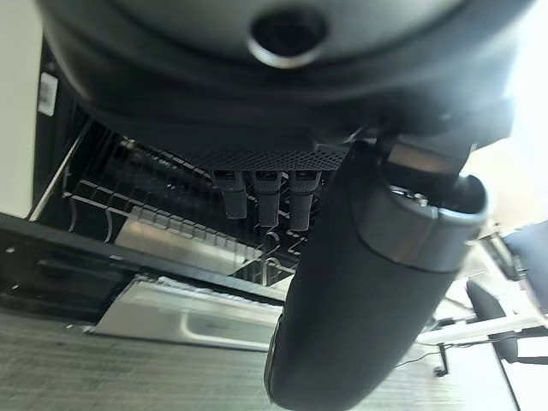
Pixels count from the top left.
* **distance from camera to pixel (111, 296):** 25.5 centimetres
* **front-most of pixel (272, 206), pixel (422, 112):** pixel (422, 112)
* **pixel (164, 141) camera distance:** 6.1 centimetres
